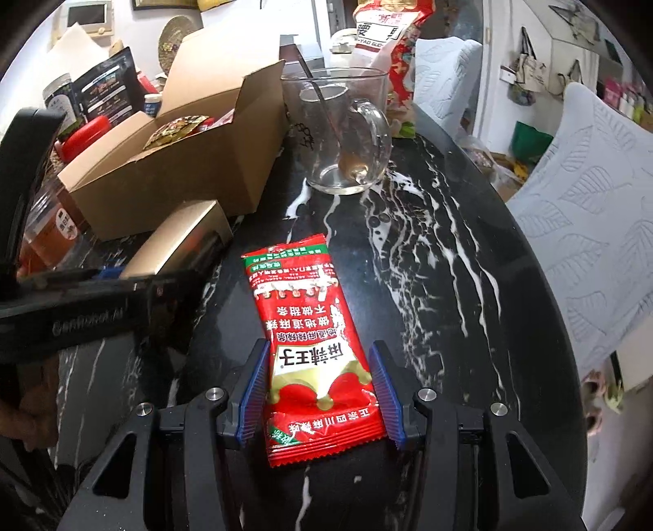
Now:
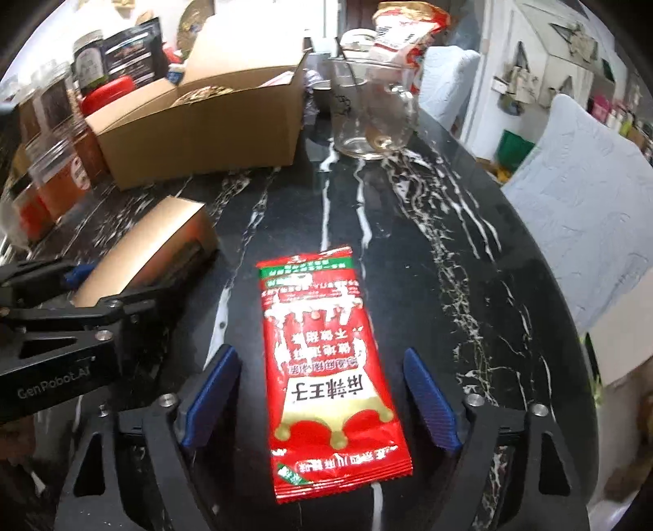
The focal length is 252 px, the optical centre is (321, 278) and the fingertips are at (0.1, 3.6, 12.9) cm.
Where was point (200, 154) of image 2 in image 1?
[169, 204]
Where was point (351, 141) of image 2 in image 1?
[329, 171]
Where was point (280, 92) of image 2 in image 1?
[227, 132]
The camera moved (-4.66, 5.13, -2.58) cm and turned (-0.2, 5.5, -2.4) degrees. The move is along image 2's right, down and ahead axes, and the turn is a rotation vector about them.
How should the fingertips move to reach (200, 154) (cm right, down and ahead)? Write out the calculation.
Match in image 1: (169, 204)
Lens distortion: too large to triangulate
Depth by eye: about 21.3 cm
Right of the camera: about -12.4 cm
Down from the camera: about -12.7 cm
From the fingertips = (right, down, depth) - fingertips = (-12.4, -12.7, 21.3) - (0.1, 3.6, 12.9) = (-12.5, -16.3, 8.4) cm
Between the fingers? no
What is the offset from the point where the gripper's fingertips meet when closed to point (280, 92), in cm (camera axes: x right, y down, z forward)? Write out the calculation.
Match in image 1: (227, 132)
Lens distortion: too large to triangulate
Depth by eye: about 17.3 cm
Right of the camera: about -3.6 cm
Down from the camera: about -16.2 cm
From the fingertips = (right, down, depth) - fingertips = (-3.6, -16.2, 17.3) - (0.1, 3.6, 12.9) = (-3.7, -19.8, 4.4) cm
Between the fingers? no
